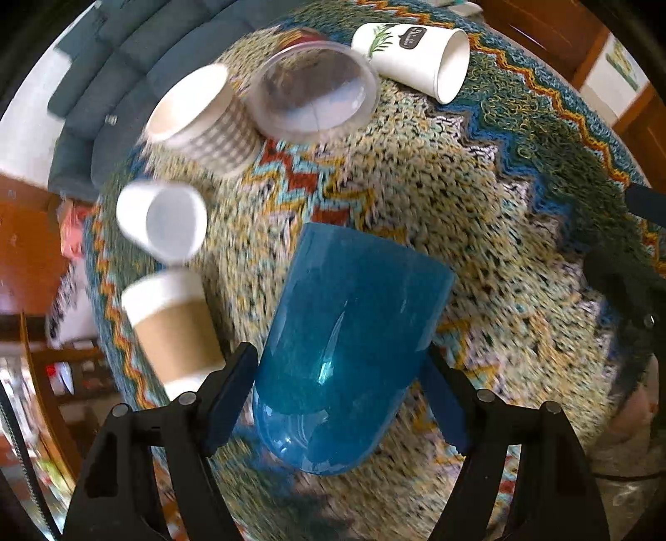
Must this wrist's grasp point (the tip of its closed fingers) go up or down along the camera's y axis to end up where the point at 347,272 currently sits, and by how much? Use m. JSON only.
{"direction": "up", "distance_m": 0.037}

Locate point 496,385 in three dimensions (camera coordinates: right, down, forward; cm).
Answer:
(10.9, 7.2, 13.6)

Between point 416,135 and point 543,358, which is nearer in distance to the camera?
point 543,358

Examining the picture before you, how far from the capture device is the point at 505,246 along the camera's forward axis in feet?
0.47

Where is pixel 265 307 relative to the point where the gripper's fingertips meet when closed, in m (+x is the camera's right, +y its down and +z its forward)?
(-0.049, -0.014, 0.049)

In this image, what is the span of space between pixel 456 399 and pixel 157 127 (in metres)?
0.22

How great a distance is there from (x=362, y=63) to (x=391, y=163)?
76 mm

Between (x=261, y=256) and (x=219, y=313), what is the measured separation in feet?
0.19

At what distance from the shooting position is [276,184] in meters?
0.19

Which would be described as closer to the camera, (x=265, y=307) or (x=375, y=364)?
(x=375, y=364)

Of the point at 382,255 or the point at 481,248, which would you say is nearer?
the point at 382,255

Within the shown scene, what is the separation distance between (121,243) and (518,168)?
417mm

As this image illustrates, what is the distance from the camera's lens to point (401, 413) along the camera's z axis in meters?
0.15

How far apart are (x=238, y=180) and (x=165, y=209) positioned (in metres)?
0.07

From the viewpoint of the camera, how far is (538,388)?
0.13m

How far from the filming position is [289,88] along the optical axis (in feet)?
0.59

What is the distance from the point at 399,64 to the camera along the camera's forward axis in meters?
0.14

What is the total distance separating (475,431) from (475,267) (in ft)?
0.38

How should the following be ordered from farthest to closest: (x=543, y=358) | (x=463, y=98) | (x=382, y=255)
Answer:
(x=463, y=98)
(x=543, y=358)
(x=382, y=255)

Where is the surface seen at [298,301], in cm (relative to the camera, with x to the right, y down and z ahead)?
(-1.3, 0.8, 9.2)

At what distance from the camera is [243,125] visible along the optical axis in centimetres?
15.7

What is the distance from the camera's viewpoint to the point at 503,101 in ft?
0.49

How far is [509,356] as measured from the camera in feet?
0.45

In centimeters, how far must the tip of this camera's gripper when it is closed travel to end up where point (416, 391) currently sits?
7.0

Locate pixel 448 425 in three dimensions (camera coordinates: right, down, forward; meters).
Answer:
(0.039, 0.050, 0.070)

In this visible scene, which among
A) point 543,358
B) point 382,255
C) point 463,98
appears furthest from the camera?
point 463,98

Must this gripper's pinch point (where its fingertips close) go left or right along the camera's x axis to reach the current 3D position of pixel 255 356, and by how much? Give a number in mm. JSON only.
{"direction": "left", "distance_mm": 33}
